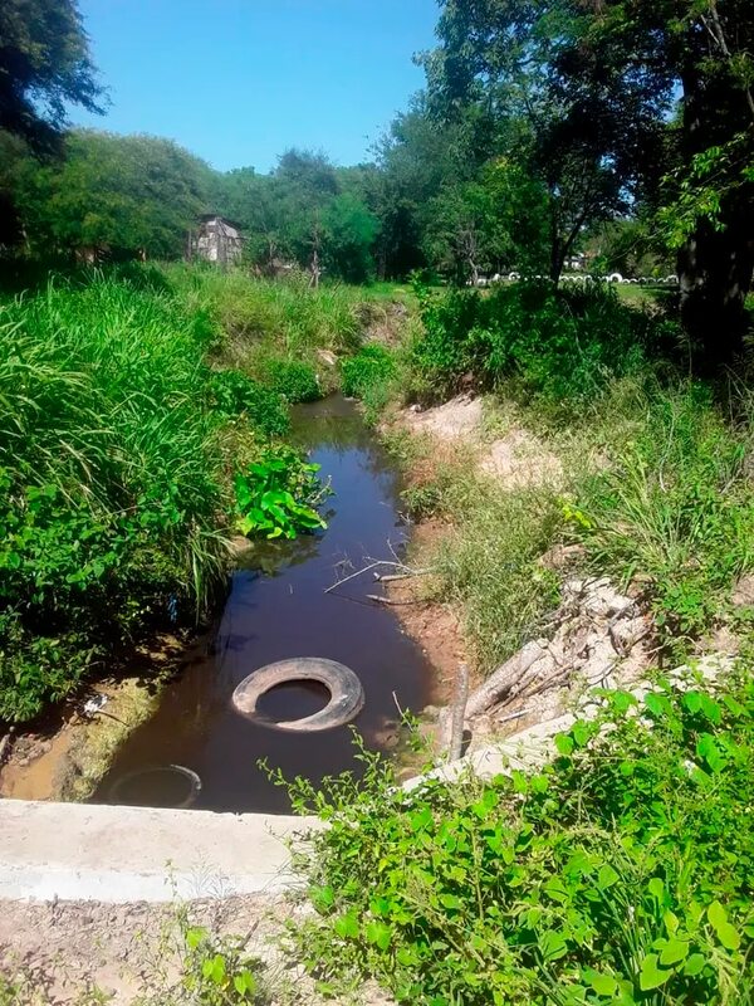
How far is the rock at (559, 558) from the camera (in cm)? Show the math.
Edges: (542, 566), (581, 545)
Physical size ≈ 36.6 cm
Size in the image = √((581 - 542)² + (566 - 545)²) = 44 px
Focal length ≈ 700 px
Distance from the camera = focal length · physical size / size in the image = 700 · 36.6 / 44 = 582.3 cm
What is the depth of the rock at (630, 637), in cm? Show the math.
Edges: (613, 648), (645, 618)
Physical size ≈ 28.8 cm
Size in the image = √((645 - 613)² + (648 - 618)²) = 44 px
Distance from the camera = focal length · physical size / size in the image = 700 · 28.8 / 44 = 458.2 cm
